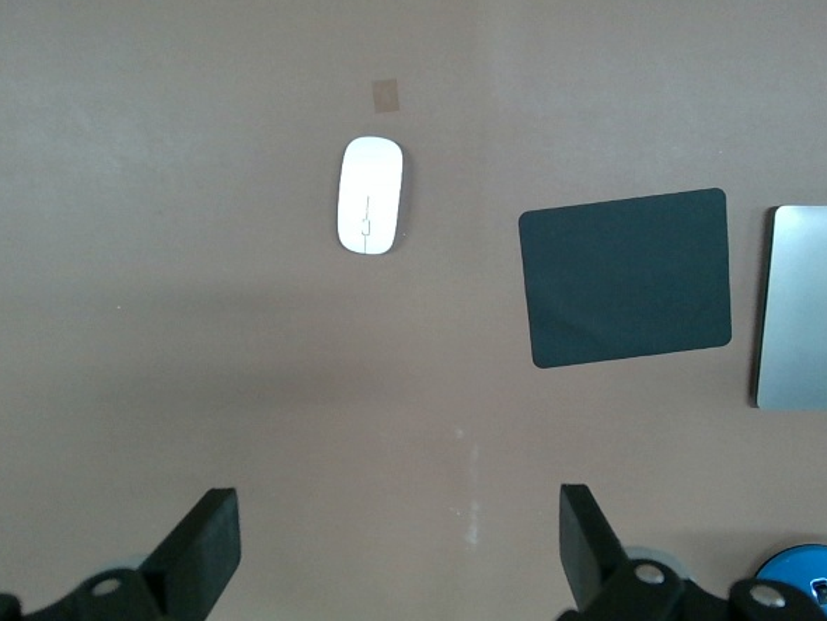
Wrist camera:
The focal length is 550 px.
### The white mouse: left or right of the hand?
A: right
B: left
B

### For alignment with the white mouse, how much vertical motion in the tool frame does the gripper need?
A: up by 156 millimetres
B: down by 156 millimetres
A

